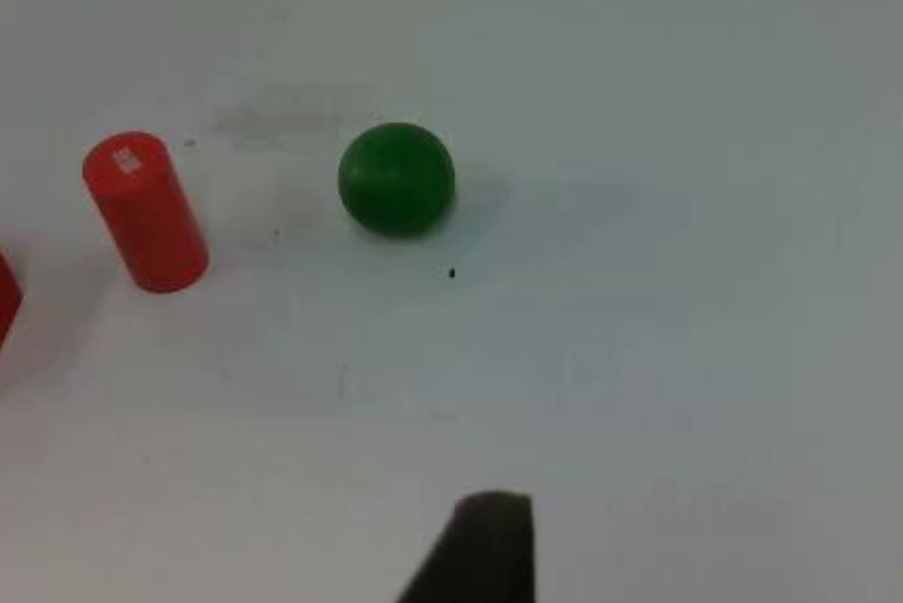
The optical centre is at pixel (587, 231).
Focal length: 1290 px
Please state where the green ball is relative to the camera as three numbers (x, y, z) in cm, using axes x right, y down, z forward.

[-7.1, -2.0, 47.5]

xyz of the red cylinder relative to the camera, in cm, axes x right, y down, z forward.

[-15.4, -1.8, 43.8]

